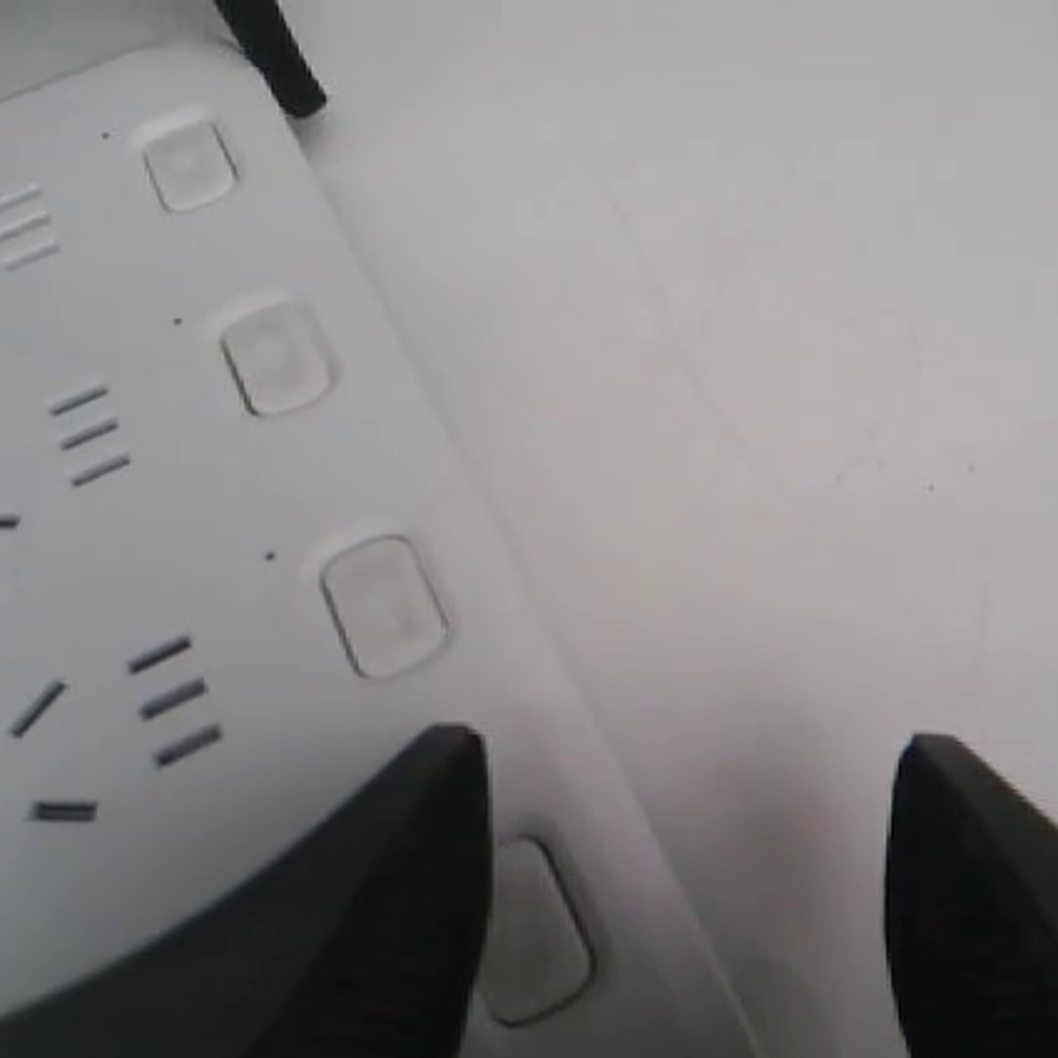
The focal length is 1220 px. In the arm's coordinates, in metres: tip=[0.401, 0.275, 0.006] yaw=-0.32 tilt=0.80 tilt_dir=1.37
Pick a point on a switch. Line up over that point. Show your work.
Switch: pixel (533, 929)
Where the gripper would land: (695, 896)
Offset right in the image ~ -0.016 m
Offset up in the image ~ -0.003 m
Image right, in the arm's axes = (cos(yaw), sin(yaw)) = (cos(-0.32), sin(-0.32)) = (0.949, -0.315)
Image up, in the arm's axes = (-sin(yaw), cos(yaw)) = (0.315, 0.949)
Move = offset right * image right + offset up * image up = -0.016 * (0.949, -0.315) + (-0.003) * (0.315, 0.949) = (-0.016, 0.002) m
Target = tip + move = (0.401, 0.275) + (-0.016, 0.002) = (0.385, 0.277) m
Length of the move = sqrt((-0.016)**2 + 0.002**2) = 0.016 m
Lined up already (within 0.02 m)? 0.016 < 0.02, so yes
